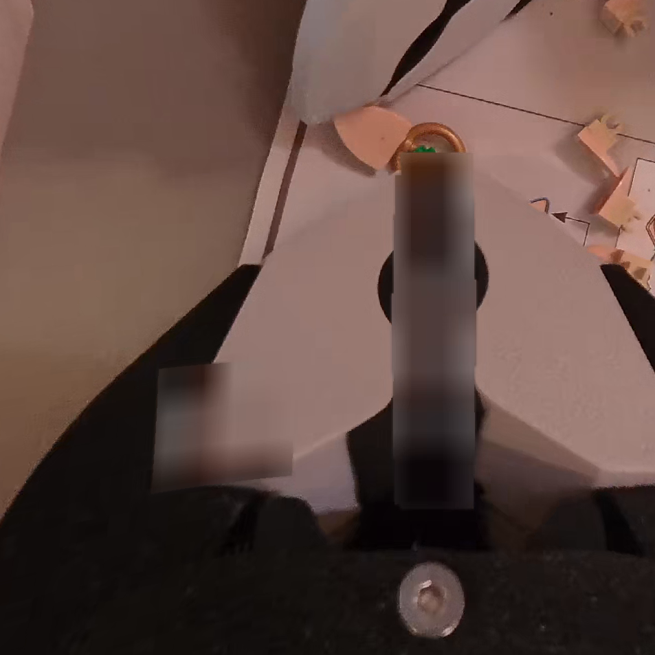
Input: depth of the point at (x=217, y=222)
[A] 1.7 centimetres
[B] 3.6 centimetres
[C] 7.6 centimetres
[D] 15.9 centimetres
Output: [D] 15.9 centimetres
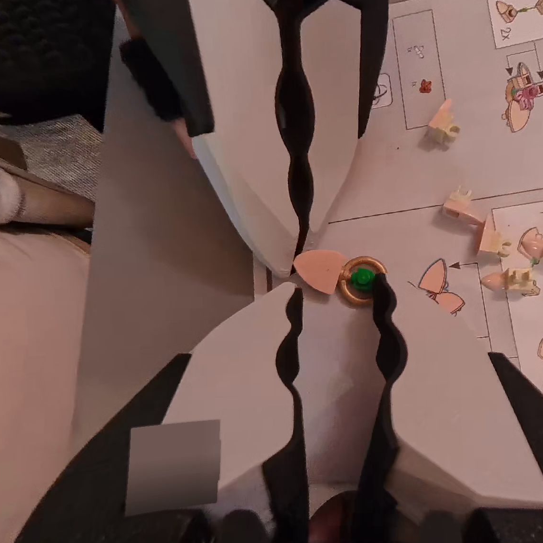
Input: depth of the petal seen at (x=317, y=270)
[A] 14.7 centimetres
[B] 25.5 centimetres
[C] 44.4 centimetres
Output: [A] 14.7 centimetres
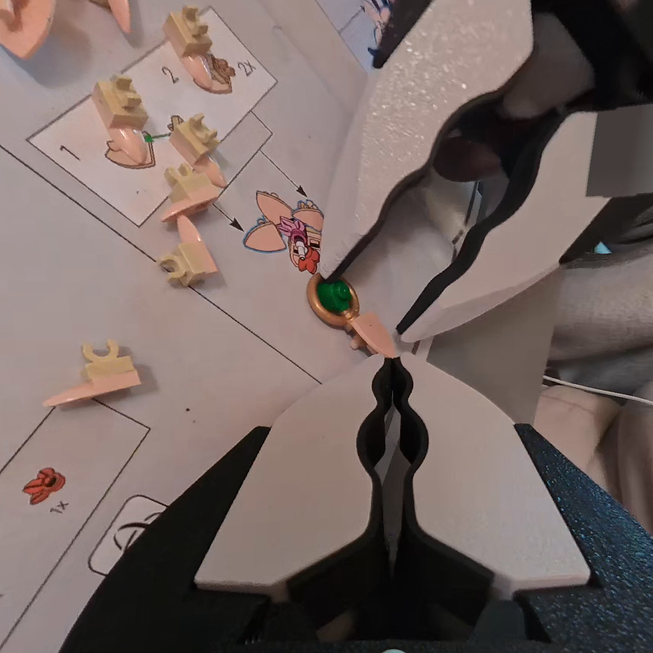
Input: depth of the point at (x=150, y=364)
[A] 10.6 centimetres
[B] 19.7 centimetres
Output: [A] 10.6 centimetres
